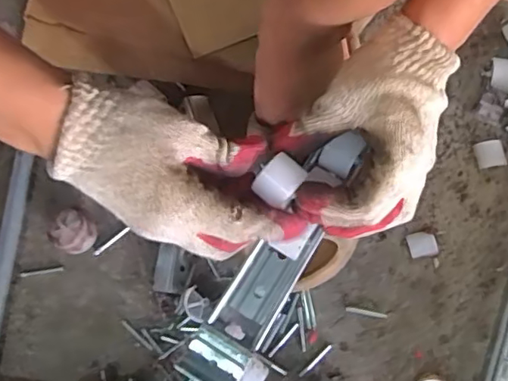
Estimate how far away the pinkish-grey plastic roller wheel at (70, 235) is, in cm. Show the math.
Endpoints: (48, 232), (97, 232)
True size: about 4.4 cm
Size in the image = 97 - 48 = 49 px
Focal length: about 560 px
Distance from the camera = focal length * true size / size in the image = 560 * 4.4 / 49 = 50.3 cm
